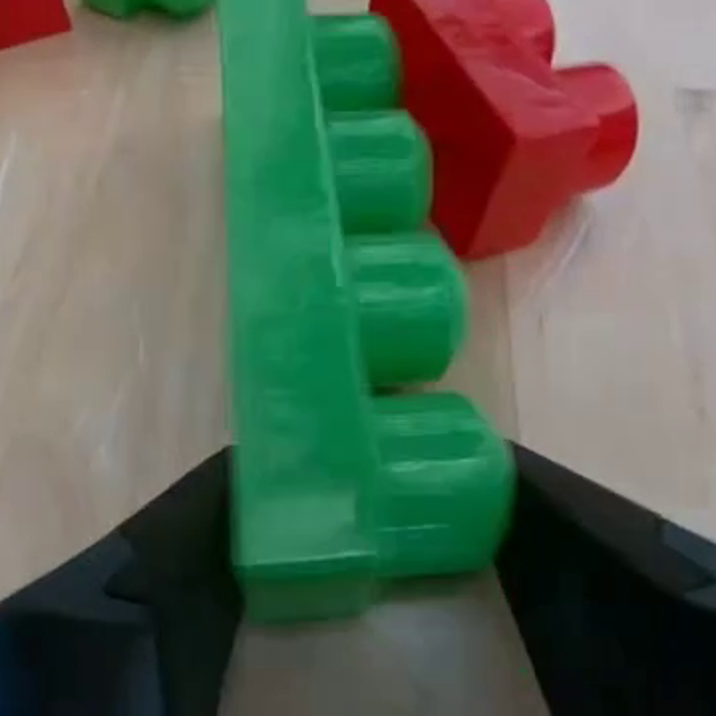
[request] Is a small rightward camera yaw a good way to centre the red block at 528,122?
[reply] yes
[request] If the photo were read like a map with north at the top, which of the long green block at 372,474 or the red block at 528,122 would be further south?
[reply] the long green block
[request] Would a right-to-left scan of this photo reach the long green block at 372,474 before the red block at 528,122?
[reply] no
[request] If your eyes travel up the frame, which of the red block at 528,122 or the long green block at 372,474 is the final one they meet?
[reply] the red block
